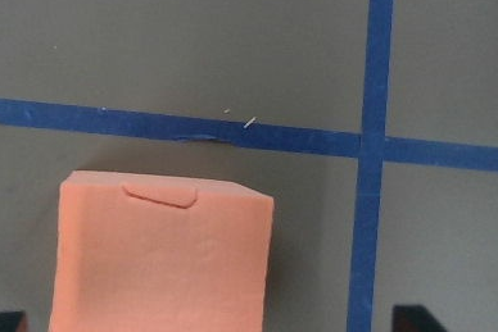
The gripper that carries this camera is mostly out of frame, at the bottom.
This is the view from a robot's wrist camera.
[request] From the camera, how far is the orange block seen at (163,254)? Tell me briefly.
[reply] 167 mm.
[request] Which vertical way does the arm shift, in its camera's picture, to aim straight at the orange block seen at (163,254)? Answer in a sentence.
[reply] The gripper should go up.
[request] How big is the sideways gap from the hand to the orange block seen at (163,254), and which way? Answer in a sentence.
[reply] It comes to 12 mm left.
